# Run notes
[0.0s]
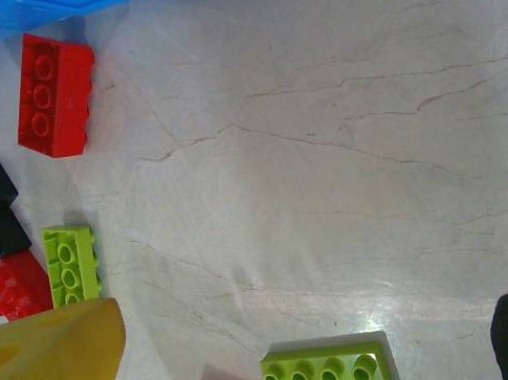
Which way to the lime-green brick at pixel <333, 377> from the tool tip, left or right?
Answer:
right
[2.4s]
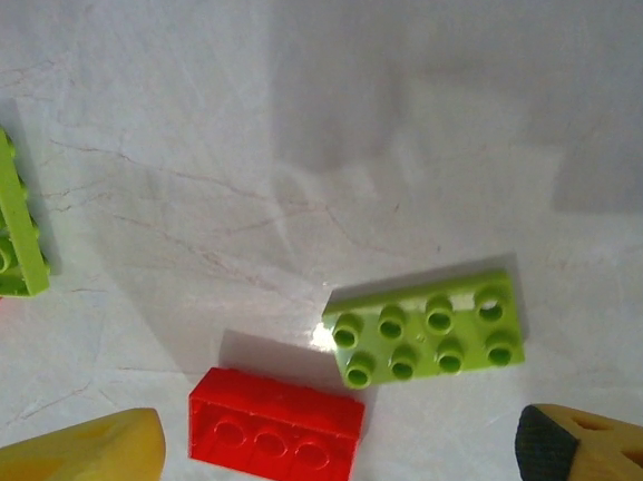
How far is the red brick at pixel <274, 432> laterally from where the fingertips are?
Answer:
2.4 cm left
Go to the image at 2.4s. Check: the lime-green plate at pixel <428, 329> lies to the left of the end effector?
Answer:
nope
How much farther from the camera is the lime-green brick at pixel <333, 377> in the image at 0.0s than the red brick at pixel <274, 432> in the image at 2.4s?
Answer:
2.8 cm
